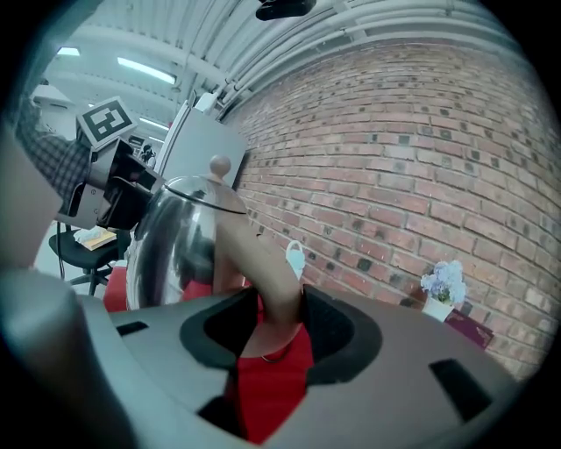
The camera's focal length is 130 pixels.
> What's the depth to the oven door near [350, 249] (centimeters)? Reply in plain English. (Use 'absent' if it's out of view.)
absent
> Is point [229, 106] or point [238, 123] the nearer one? Reply in plain English.
That would be point [238, 123].
> What's the range from the camera to point [179, 157] (centimeters)? Reply in plain English.
About 64.9cm from the camera.
> What is the true 3D distance from the beige handle near [266, 281] to point [184, 172] (centimeters)? Reply in plain English. (Use 'absent' if it's out of view.)
About 93.2cm apart.
